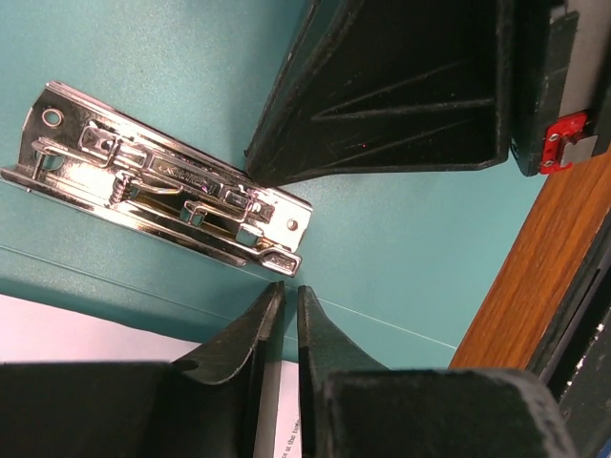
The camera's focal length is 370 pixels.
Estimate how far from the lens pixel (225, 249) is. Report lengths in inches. 5.5 in
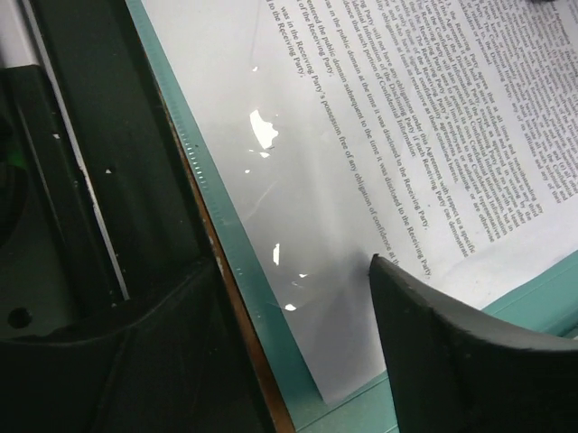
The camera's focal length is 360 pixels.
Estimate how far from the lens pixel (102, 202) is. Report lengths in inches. 5.1 in
